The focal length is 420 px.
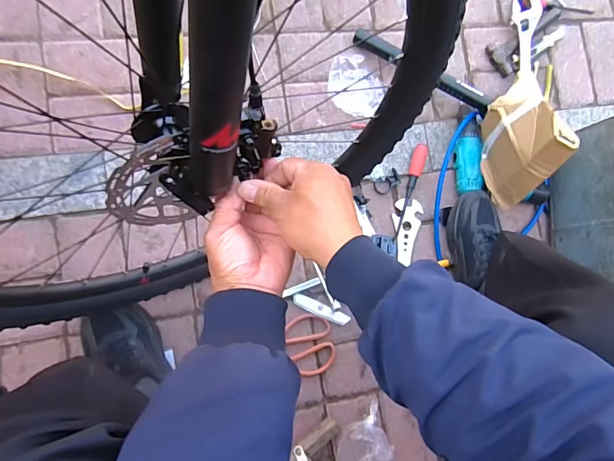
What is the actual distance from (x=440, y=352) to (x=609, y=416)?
0.369 ft

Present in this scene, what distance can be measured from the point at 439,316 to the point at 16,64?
79.3 centimetres

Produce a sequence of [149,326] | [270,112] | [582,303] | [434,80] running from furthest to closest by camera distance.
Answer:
[270,112] → [149,326] → [434,80] → [582,303]

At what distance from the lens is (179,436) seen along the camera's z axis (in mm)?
298

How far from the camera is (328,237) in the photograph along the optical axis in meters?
0.374

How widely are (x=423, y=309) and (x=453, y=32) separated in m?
0.322

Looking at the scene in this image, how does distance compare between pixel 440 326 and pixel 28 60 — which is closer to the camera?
pixel 440 326

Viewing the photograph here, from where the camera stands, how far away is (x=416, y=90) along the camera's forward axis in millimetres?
542

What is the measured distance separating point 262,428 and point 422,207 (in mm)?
590

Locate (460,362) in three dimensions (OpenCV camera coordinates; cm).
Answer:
(11.6, 9.9, 30.8)

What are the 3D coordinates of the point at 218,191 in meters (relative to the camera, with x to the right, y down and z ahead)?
(-0.081, -0.036, 0.403)

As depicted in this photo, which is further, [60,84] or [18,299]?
[60,84]

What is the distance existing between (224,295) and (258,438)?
135 mm

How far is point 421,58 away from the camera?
0.487 meters

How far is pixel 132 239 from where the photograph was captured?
73.7 cm

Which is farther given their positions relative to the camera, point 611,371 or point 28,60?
point 28,60

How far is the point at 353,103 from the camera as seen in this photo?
0.804m

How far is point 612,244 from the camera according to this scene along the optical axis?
2.229ft

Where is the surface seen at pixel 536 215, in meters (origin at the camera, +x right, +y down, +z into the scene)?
(0.482, -0.031, 0.845)

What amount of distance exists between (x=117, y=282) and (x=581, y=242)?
2.591 feet

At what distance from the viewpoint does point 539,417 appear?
268 millimetres

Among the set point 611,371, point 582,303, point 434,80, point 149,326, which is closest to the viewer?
point 611,371

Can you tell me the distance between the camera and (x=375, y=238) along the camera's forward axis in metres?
0.799
